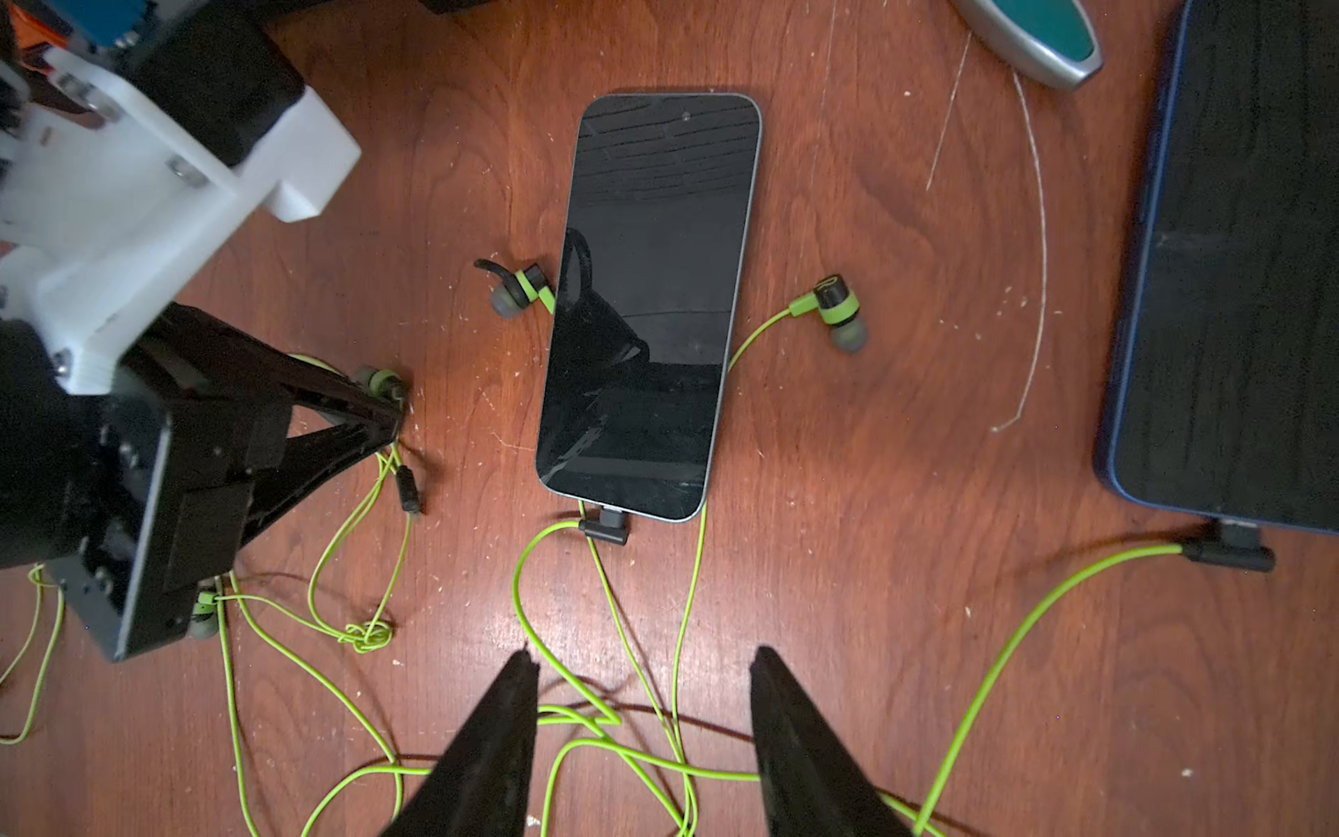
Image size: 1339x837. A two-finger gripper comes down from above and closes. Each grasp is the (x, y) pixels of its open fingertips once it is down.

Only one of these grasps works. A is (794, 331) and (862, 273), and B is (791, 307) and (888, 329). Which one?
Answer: A

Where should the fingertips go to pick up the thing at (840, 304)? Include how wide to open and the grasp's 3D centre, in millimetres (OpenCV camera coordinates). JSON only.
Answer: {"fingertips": [[796, 351], [883, 281]], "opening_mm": 35, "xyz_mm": [67, -30, 164]}

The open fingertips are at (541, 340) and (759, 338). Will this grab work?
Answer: Yes

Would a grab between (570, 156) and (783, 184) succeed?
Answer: No

